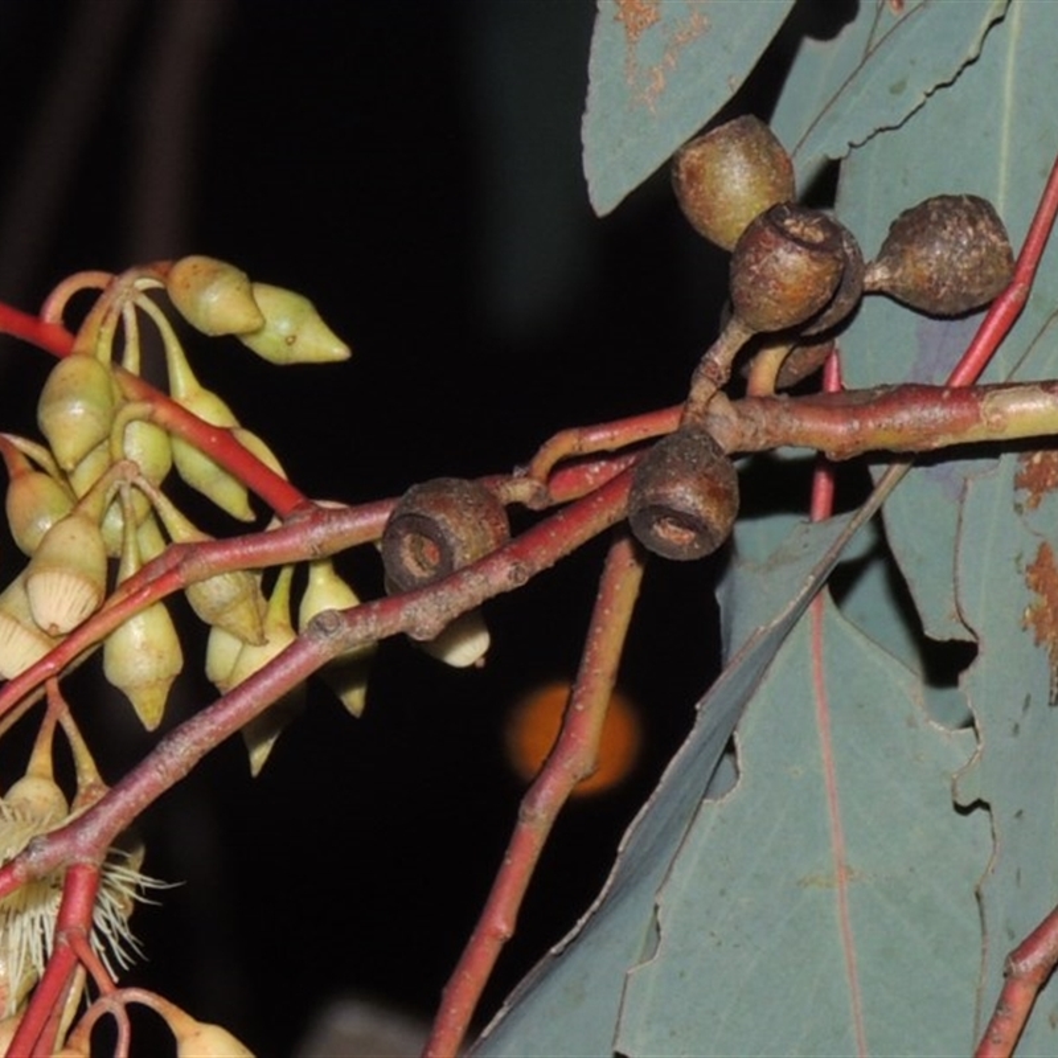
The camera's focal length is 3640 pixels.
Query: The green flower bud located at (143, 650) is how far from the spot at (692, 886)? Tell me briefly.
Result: Approximately 36 millimetres.
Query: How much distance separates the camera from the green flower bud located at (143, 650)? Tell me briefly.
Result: Approximately 210 millimetres.
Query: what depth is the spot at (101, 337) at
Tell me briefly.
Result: 216 millimetres from the camera.
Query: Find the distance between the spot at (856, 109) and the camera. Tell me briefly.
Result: Estimated at 214 millimetres.
